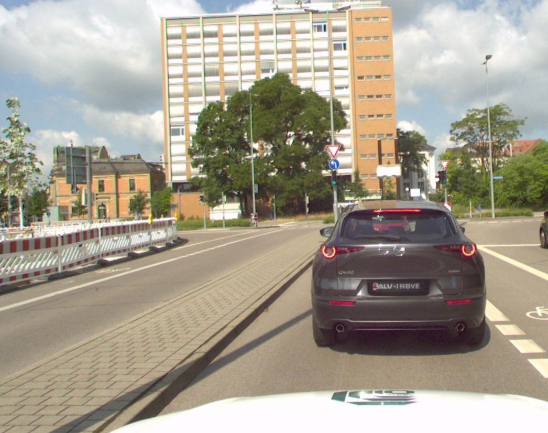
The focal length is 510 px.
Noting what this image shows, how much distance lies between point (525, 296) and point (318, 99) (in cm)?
6725

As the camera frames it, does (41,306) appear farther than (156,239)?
No

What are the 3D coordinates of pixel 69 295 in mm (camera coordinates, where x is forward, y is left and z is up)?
(10504, 3710, -1437)

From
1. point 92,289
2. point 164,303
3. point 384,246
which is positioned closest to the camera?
point 384,246

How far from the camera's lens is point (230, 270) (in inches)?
481

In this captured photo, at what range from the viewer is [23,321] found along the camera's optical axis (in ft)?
26.5

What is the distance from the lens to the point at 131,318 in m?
7.45

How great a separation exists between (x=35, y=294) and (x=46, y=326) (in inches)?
156

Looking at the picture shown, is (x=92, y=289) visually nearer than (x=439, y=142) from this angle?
Yes

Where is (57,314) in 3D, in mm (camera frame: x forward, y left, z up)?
(8474, 3155, -1441)

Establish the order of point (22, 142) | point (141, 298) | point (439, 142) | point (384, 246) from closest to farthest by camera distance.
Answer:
1. point (384, 246)
2. point (141, 298)
3. point (22, 142)
4. point (439, 142)

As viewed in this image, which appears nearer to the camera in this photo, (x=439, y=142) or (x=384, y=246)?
(x=384, y=246)

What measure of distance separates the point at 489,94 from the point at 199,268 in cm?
3180

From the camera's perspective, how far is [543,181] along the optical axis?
167ft

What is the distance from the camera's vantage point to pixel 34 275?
43.1 ft

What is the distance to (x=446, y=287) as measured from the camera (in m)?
4.63

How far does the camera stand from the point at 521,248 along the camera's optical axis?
48.0 ft

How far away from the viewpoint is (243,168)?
6514cm

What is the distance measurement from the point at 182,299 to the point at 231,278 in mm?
2168

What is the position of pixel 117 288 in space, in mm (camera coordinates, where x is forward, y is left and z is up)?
(11017, 3018, -1397)

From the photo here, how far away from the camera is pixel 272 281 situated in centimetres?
920

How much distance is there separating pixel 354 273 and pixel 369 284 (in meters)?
0.18

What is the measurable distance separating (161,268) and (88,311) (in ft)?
18.6
